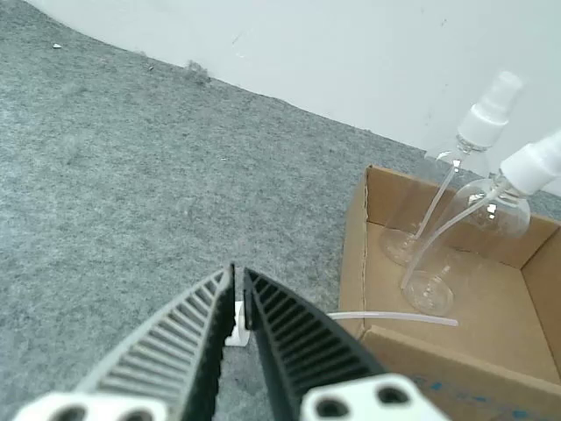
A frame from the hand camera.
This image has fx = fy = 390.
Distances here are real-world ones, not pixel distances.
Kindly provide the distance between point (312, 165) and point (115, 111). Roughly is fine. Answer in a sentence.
They're about 191 mm apart.
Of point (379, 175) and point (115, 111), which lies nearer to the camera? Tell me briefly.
Point (379, 175), by the look of it.
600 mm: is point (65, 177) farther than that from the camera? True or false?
false
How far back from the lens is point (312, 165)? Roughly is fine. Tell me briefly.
Somewhere near 378 mm.
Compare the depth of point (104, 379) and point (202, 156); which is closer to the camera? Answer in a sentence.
That's point (104, 379).
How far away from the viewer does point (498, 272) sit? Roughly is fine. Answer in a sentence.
That's 316 mm.
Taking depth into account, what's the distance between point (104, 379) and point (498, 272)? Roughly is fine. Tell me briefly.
Roughly 316 mm.
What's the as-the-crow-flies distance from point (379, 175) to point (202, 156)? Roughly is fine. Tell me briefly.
~152 mm
